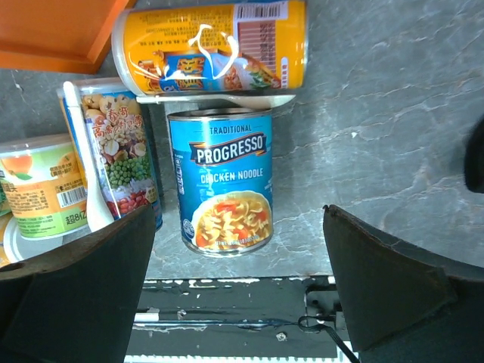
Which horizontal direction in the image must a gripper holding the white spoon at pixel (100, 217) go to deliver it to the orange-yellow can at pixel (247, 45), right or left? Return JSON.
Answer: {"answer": "right"}
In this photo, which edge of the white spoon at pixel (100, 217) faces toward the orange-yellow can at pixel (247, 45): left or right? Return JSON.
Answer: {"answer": "right"}
